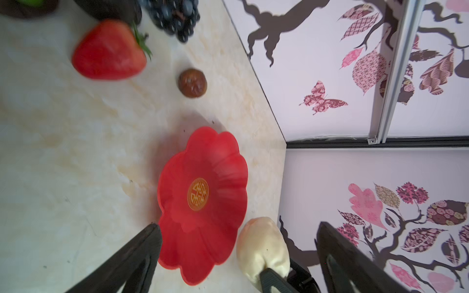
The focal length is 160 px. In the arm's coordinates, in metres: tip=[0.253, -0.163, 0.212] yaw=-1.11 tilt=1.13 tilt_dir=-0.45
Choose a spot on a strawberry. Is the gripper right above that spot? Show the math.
Strawberry: pixel (110, 57)
Where the gripper would land: (94, 196)
Offset right in the picture ≈ -0.011 m (measured parallel to the ground, though from here the point appears right of the landing spot)
Offset up in the picture ≈ 0.149 m
Picture right, in the arm's axes = (cos(yaw), sin(yaw)) = (cos(-1.11), sin(-1.11)) = (0.445, -0.896)
Picture up, in the arm's axes = (-sin(yaw), cos(yaw)) = (0.896, 0.445)
Move = offset right × picture right + offset up × picture up = -0.011 × (0.445, -0.896) + 0.149 × (0.896, 0.445) = (0.129, 0.076) m
Target = tip + move = (0.253, -0.163) + (0.129, 0.076) = (0.382, -0.087) m
Distance to move = √(0.129² + 0.076²) = 0.150 m
Lined up (within 0.02 m)? 0.150 ≥ 0.02, so no
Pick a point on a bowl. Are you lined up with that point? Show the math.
Bowl: pixel (202, 182)
Where the gripper would land: (94, 196)
Offset right in the picture ≈ 0.184 m
Offset up in the picture ≈ -0.003 m
Picture right, in the arm's axes = (cos(yaw), sin(yaw)) = (cos(-1.11), sin(-1.11)) = (0.445, -0.896)
Picture up, in the arm's axes = (-sin(yaw), cos(yaw)) = (0.896, 0.445)
Move = offset right × picture right + offset up × picture up = 0.184 × (0.445, -0.896) + (-0.003) × (0.896, 0.445) = (0.079, -0.166) m
Target = tip + move = (0.253, -0.163) + (0.079, -0.166) = (0.332, -0.329) m
Distance to move = √(0.079² + (-0.166)²) = 0.184 m
Lined up (within 0.02 m)? 0.184 ≥ 0.02, so no
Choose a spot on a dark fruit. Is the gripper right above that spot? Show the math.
Dark fruit: pixel (193, 81)
Where the gripper would land: (94, 196)
Offset right in the picture ≈ 0.111 m
Offset up in the picture ≈ 0.169 m
Picture right, in the arm's axes = (cos(yaw), sin(yaw)) = (cos(-1.11), sin(-1.11)) = (0.445, -0.896)
Picture up, in the arm's axes = (-sin(yaw), cos(yaw)) = (0.896, 0.445)
Move = offset right × picture right + offset up × picture up = 0.111 × (0.445, -0.896) + 0.169 × (0.896, 0.445) = (0.201, -0.024) m
Target = tip + move = (0.253, -0.163) + (0.201, -0.024) = (0.454, -0.187) m
Distance to move = √(0.201² + (-0.024)²) = 0.202 m
Lined up (within 0.02 m)? 0.202 ≥ 0.02, so no
